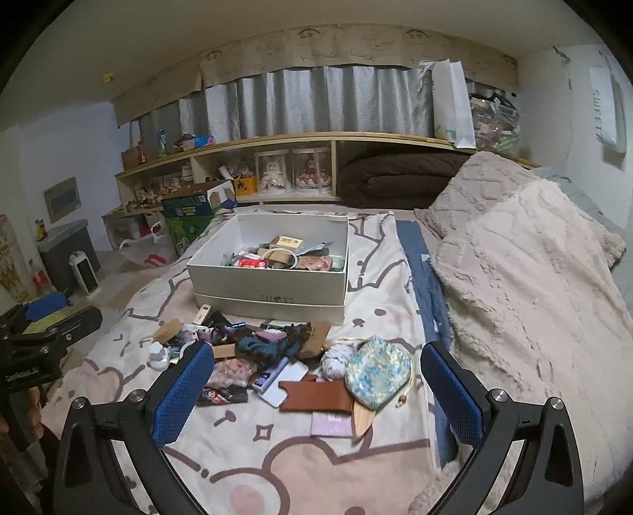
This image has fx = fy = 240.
Relative to the camera, pixel <484, 258> sits at a depth of 0.399 meters.
Relative to the camera, pixel <285, 187> sits at a depth of 1.099 meters.
Relative to the camera, pixel <489, 239> sits at a depth of 0.415 meters.
Relative to the camera, pixel <180, 155> sits at a depth of 0.961 meters.
Relative to the camera, pixel <221, 158> sits at a depth of 1.129 meters.
Relative to the camera, pixel <374, 79> sits at a depth of 0.920 meters.
